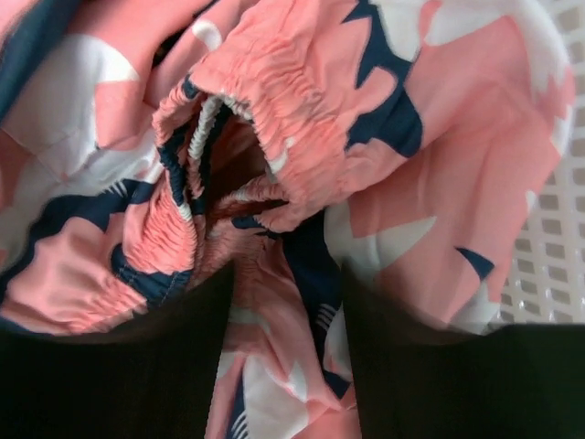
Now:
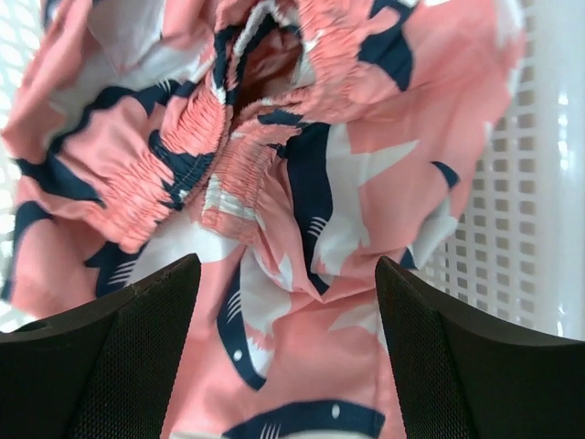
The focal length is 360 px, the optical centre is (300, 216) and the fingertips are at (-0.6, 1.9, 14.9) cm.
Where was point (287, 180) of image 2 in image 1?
[286, 265]
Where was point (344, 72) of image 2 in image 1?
[332, 177]
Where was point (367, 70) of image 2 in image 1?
[363, 153]
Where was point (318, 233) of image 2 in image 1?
[327, 325]
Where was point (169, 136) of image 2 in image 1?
[134, 251]
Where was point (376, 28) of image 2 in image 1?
[367, 105]
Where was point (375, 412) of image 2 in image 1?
out of view
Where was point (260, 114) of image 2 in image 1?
[235, 216]
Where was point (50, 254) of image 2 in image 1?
out of view
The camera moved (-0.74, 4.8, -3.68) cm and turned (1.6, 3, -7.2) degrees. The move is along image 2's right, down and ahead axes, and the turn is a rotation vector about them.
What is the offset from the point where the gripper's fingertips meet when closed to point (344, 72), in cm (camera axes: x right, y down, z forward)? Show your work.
Match in image 1: (332, 177)
Lens distortion: small
Corrected for the turn = (332, 177) rotated by (-1.6, -3, 7.2) degrees = (317, 190)
Shift in y = 190 - 72 = 118 px
Pixels from centre = 190 - 216 = -26 px
Depth = (focal length * move down - pixels from centre * move ahead) / shift = (360 * 4.8 - (-26) * (-3.68)) / 118 = (1728 - 95.68) / 118 = 1632.32 / 118 = 13.8 cm
Right of the camera = (x - centre x) * depth / focal length = (344 - 300) * 13.8 / 360 = 1.7 cm
Down from the camera = (y - centre y) * depth / focal length = (72 - 216) * 13.8 / 360 = -5.5 cm
Offset = (right, down, depth) - fingertips = (1.7, -5.5, 13.8) - (-0.6, 1.9, 14.9) = (2.3, -7.4, -1.1) cm
Between the fingers? no
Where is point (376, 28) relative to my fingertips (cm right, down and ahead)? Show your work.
Match in image 1: (367, 105)
Lens distortion: small
Corrected for the turn = (367, 105) rotated by (-1.6, -3, 7.2) degrees = (360, 125)
Shift in y = 125 - 28 = 97 px
Pixels from centre = 125 - 216 = -91 px
Depth = (focal length * move down - pixels from centre * move ahead) / shift = (360 * 4.8 - (-91) * (-3.68)) / 97 = (1728 - 334.88) / 97 = 1393.12 / 97 = 14.4 cm
Right of the camera = (x - centre x) * depth / focal length = (376 - 300) * 14.4 / 360 = 3.0 cm
Down from the camera = (y - centre y) * depth / focal length = (28 - 216) * 14.4 / 360 = -7.5 cm
Offset = (right, down, depth) - fingertips = (3.0, -7.5, 14.4) - (-0.6, 1.9, 14.9) = (3.6, -9.4, -0.5) cm
Between the fingers? no
